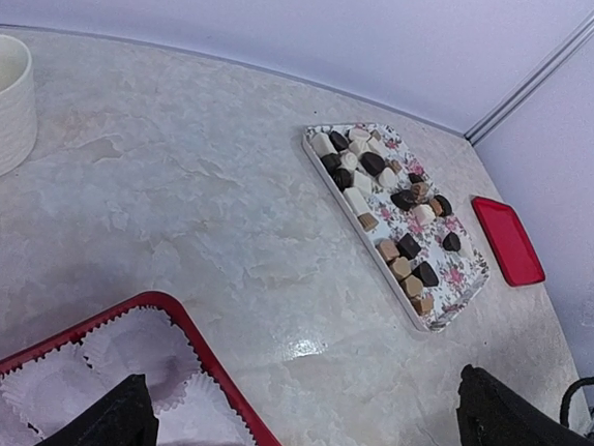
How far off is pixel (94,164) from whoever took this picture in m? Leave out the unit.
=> 0.295
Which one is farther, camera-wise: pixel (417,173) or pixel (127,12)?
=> pixel (417,173)
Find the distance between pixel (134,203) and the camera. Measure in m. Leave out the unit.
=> 0.297
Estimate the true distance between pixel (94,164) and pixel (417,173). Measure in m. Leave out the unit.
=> 0.456
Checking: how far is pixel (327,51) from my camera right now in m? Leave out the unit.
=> 0.544
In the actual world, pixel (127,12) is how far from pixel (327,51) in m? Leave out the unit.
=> 0.313
